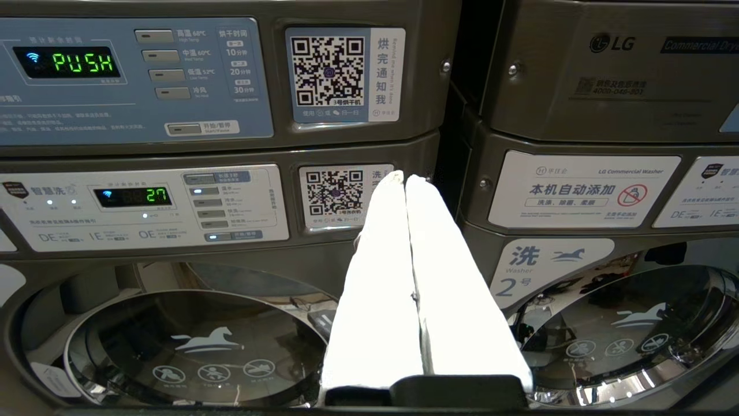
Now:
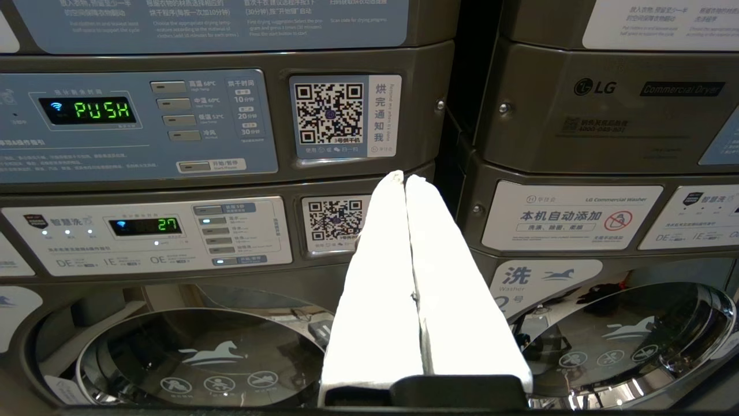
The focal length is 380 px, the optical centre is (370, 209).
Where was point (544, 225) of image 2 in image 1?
[554, 199]
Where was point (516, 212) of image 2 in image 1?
[525, 187]
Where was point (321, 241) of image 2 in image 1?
[319, 216]
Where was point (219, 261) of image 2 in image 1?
[212, 236]
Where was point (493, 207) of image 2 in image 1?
[501, 180]
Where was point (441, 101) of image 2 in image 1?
[447, 63]
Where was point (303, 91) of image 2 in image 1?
[301, 45]
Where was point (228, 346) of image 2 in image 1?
[223, 333]
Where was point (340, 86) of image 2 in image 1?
[340, 41]
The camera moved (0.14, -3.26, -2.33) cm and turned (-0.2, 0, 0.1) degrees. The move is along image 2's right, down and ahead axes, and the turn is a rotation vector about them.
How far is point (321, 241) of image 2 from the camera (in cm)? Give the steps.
Match in image 1: (319, 216)
Lens distortion: small
With the camera's turn undone = (319, 216) rotated by (0.2, 0, -0.1) degrees = (319, 215)
Parallax in y = 215 − 241 = -26 px
Pixels from centre = 215 − 209 = 6 px
Depth = (focal length × move down − pixels from centre × move ahead) ÷ parallax = (380 × (-3.26) − 6 × (-2.33)) ÷ (-26) = (-1238.8 − (-13.98)) ÷ (-26) = -1224.82 ÷ (-26) = 47.1 cm
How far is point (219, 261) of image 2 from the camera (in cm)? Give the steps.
Match in image 1: (212, 236)
Lens distortion: small
With the camera's turn undone = (212, 236) rotated by (0.2, 0, -0.1) degrees = (212, 235)
Parallax in y = 235 − 261 = -26 px
Pixels from centre = 235 − 209 = 26 px
Depth = (focal length × move down − pixels from centre × move ahead) ÷ parallax = (380 × (-3.26) − 26 × (-2.33)) ÷ (-26) = (-1238.8 − (-60.58)) ÷ (-26) = -1178.22 ÷ (-26) = 45.3 cm
